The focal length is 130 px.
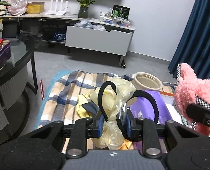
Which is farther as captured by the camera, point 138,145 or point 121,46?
point 121,46

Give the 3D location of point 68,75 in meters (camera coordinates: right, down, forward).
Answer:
(-0.110, -0.028, 0.398)

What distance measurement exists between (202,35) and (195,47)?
177mm

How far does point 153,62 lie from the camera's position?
150.7 centimetres

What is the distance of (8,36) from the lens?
469mm

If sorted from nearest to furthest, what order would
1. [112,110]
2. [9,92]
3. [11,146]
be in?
[11,146]
[112,110]
[9,92]

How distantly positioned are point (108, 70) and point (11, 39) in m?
0.815

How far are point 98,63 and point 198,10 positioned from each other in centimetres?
114.5

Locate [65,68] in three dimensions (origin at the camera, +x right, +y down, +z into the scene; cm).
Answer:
(-32.2, -13.7, 105.9)

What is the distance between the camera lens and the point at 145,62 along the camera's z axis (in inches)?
57.33

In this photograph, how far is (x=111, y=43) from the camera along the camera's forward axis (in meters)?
1.008

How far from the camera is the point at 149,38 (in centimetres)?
133.2

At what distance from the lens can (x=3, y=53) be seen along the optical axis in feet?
0.956

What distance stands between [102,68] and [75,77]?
76.7 cm

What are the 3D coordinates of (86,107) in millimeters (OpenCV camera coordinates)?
(-38, 45, 266)

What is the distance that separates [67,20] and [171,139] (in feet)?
3.657

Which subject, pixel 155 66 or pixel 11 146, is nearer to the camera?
pixel 11 146

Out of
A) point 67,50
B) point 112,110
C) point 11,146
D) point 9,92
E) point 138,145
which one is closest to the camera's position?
point 11,146

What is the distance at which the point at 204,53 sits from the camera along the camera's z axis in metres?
0.852

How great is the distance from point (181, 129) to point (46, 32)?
1.264 metres

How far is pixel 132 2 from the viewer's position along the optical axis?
110.1 centimetres

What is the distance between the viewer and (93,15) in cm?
118.8

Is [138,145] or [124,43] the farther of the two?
[124,43]
